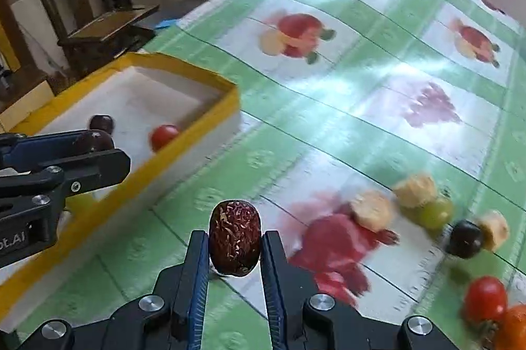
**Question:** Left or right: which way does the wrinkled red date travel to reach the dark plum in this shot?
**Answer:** right

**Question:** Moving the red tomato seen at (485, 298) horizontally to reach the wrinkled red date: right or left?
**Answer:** left

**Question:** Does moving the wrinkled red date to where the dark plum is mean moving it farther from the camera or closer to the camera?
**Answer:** farther

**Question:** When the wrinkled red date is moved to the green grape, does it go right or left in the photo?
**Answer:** right

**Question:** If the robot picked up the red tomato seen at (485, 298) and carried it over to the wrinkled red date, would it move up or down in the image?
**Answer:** up

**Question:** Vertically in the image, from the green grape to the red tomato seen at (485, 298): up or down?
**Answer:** down

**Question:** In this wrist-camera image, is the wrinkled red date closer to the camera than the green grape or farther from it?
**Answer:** closer

